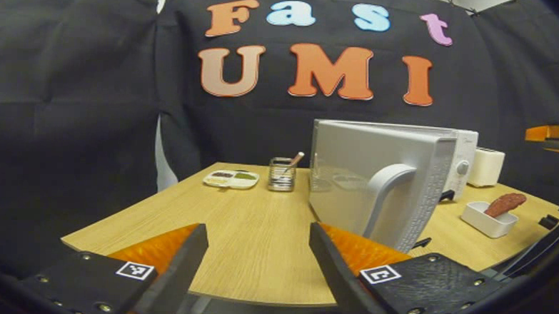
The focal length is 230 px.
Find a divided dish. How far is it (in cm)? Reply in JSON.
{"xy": [230, 178], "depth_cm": 73.6}
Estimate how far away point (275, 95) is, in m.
1.016
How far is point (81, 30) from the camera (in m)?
0.626
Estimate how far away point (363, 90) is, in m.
0.937
